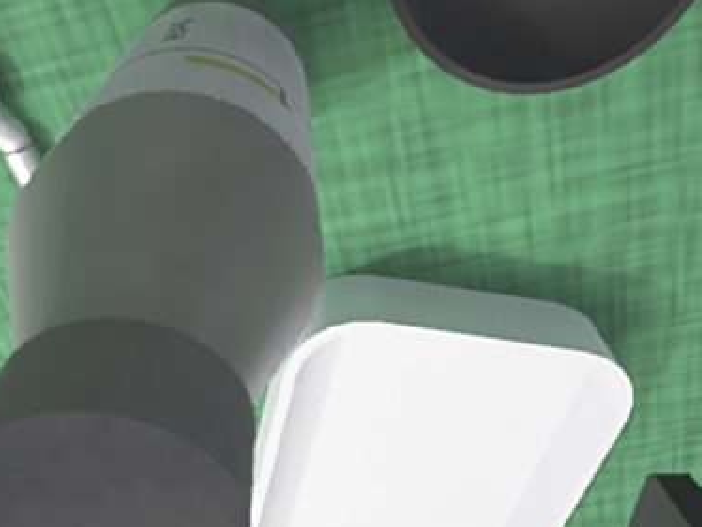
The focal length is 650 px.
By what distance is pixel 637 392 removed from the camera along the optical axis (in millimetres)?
265

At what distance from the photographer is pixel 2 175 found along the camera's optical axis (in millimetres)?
190

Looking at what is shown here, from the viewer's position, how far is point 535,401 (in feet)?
0.850

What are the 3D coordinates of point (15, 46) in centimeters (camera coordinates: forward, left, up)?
(16.9, 9.5, 6.2)

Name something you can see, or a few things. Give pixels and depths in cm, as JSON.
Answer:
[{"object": "bottle", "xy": [162, 239], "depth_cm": 7.5}, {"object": "tray", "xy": [420, 463], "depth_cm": 27.3}]

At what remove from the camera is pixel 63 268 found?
73 millimetres

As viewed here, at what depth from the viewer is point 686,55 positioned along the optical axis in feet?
0.629

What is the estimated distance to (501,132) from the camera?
0.654ft

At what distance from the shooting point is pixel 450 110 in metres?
0.193

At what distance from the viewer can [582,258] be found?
0.228 metres
